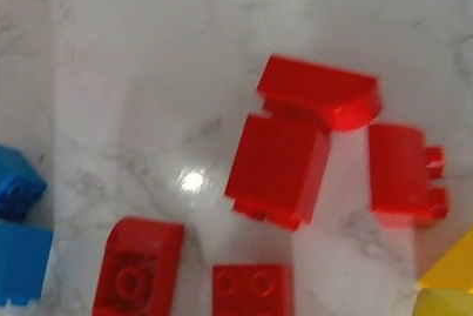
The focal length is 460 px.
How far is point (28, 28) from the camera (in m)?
0.337
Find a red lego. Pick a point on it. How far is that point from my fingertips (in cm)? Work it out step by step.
Where the fingertips would meet: pixel (184, 310), depth ~ 9.3 cm
Red lego: pixel (141, 254), depth ~ 21.6 cm
Ahead = object depth - fingertip depth = 21.6 - 9.3 = 12.3 cm
Right of the fingertips ~ -1.9 cm
Down from the fingertips ~ 2.1 cm
Distance = sqrt(ahead**2 + right**2 + down**2) = sqrt(12.3**2 + (-1.9)**2 + 2.1**2) = 12.6 cm
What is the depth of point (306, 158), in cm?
18.6
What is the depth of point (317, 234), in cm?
20.5
